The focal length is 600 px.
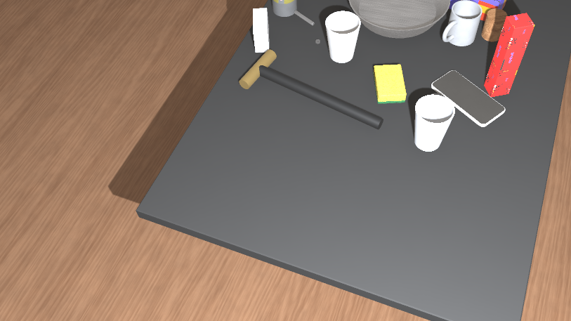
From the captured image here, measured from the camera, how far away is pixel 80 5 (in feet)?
8.076

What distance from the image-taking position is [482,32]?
1.387 metres

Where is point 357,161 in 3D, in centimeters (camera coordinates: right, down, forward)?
(14.4, 0.1, 120.6)

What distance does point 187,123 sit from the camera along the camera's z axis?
2.071 meters

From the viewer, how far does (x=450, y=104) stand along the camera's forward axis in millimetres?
1153

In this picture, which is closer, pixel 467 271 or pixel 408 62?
pixel 467 271

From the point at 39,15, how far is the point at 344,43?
1.637m

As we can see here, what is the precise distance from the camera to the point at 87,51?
2302 mm

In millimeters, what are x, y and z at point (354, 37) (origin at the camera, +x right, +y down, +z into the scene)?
(150, -267, 1303)

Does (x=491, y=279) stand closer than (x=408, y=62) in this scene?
Yes

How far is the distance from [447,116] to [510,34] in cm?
19.5

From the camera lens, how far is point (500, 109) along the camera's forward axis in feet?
4.124

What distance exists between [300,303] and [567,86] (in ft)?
4.010

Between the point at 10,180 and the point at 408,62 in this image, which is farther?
the point at 10,180

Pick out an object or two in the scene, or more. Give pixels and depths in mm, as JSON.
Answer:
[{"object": "cup", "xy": [432, 113], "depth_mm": 1199}, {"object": "sponge", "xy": [389, 83], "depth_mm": 1288}, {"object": "pan", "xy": [394, 4], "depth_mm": 1468}, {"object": "cylinder", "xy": [494, 24], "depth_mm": 1345}]

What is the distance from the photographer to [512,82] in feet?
4.137

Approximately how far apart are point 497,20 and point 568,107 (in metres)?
0.861

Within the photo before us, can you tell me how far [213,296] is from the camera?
1.697m
